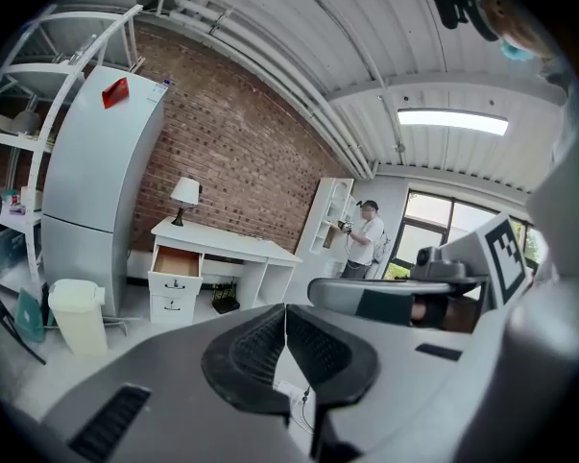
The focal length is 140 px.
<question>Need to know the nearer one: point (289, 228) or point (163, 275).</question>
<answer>point (163, 275)</answer>
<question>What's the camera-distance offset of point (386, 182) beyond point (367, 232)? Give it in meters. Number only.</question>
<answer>0.93</answer>
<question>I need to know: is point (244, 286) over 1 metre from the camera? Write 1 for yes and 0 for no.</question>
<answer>1</answer>
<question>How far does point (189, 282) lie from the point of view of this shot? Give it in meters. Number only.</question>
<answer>0.71</answer>
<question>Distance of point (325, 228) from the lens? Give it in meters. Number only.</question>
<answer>2.29</answer>
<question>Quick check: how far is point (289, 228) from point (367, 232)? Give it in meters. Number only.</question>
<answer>1.11</answer>
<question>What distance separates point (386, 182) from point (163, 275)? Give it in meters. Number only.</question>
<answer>3.71</answer>
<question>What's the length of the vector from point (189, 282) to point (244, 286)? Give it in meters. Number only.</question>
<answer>0.79</answer>
